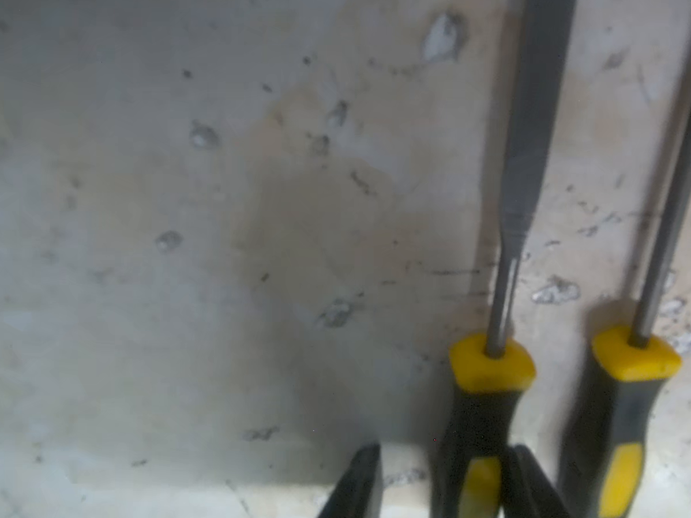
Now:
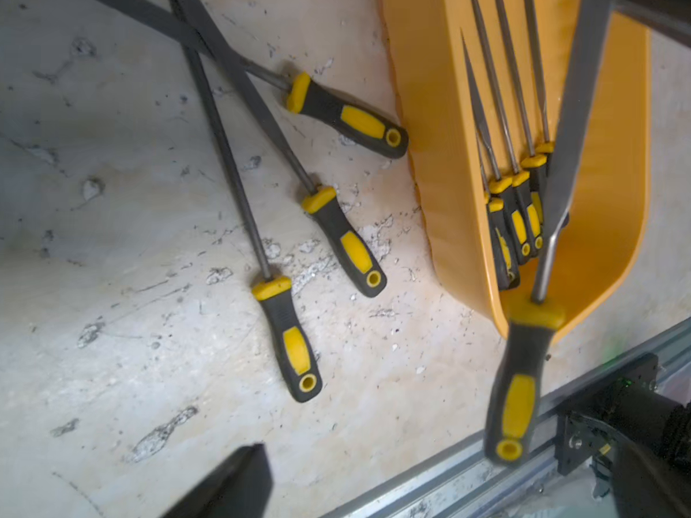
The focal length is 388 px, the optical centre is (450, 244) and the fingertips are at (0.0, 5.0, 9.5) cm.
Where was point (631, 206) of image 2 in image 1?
out of view
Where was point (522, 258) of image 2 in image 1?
out of view
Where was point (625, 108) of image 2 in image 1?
out of view
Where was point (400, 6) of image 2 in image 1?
out of view
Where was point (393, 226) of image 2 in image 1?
out of view
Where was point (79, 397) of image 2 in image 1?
[287, 401]
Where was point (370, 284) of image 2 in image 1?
out of view
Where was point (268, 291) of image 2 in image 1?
[639, 368]
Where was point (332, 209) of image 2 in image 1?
out of view
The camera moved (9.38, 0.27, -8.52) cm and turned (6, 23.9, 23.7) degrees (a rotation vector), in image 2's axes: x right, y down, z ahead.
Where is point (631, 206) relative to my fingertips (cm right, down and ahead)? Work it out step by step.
Match in image 1: out of view, so can't triangulate
Depth by eye ≈ 27.6 cm
Right of the camera ≈ 12.9 cm
Down from the camera ≈ -2.5 cm
Offset = (right, down, depth) − fingertips = (12.9, -2.5, 27.6) − (0.0, 5.0, 9.5) = (12.9, -7.5, 18.1) cm
Between the fingers? no
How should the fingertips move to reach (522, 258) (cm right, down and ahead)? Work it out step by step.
Match in image 1: out of view, so can't triangulate
Depth by eye ≈ 27.4 cm
Right of the camera = (x − centre x) × depth ÷ focal length = (522 − 450) × 27.4 ÷ 388 = 5.1 cm
Down from the camera = (y − centre y) × depth ÷ focal length = (258 − 244) × 27.4 ÷ 388 = 1.0 cm
Offset = (right, down, depth) − fingertips = (5.1, 1.0, 27.4) − (0.0, 5.0, 9.5) = (5.1, -4.0, 17.9) cm
Between the fingers? no
